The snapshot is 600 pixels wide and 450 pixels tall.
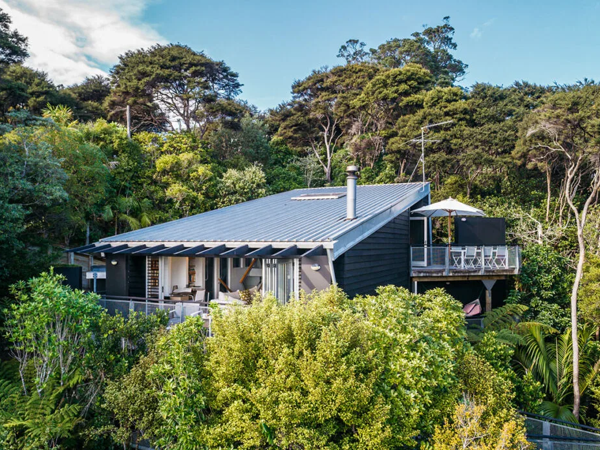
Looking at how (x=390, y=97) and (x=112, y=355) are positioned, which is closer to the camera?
(x=112, y=355)

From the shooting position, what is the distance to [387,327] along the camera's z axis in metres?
5.94

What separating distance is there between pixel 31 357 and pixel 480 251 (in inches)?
512

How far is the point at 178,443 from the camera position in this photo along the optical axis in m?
5.62

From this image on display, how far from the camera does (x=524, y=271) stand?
1577cm

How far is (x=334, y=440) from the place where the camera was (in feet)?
17.3

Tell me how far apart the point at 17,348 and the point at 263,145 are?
24250 mm

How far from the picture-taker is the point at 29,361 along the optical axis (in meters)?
8.12

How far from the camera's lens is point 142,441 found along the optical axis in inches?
283

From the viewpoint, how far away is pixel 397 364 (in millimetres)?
5301

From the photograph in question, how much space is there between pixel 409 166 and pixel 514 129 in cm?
741

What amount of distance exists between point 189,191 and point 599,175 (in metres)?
18.6

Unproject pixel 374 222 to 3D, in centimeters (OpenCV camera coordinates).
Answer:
(197, -8, 1082)

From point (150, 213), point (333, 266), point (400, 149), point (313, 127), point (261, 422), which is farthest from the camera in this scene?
point (313, 127)

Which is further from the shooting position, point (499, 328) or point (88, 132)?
point (88, 132)

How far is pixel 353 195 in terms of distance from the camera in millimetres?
10277

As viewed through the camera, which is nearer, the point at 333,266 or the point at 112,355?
the point at 112,355

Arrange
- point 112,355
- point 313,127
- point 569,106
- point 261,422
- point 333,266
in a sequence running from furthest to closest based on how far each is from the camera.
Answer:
point 313,127, point 569,106, point 333,266, point 112,355, point 261,422

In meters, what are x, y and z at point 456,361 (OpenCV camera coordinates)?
(2.37, 2.07, 6.14)

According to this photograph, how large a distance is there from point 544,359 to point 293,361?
35.7ft

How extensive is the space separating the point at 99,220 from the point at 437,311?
58.3 feet

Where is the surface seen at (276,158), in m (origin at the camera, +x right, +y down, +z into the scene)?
(-1.78, -5.10, 31.24)

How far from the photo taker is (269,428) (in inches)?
201
